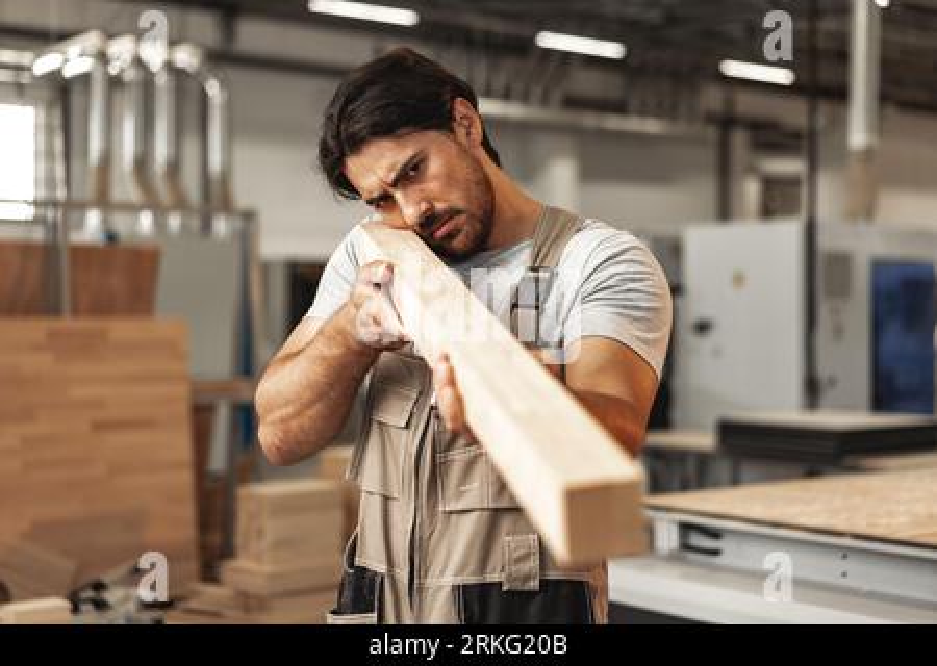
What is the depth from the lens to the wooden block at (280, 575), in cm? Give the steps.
Edge pixels: (220, 576), (338, 579)
Real span parallel to the image plane ≈ 32.3 cm
Span in pixels = √((338 - 220)² + (579 - 576)²) = 118 px
Focal length ≈ 1190 px
Depth = focal length × real span / span in pixels = 1190 × 32.3 / 118 = 325.7 cm
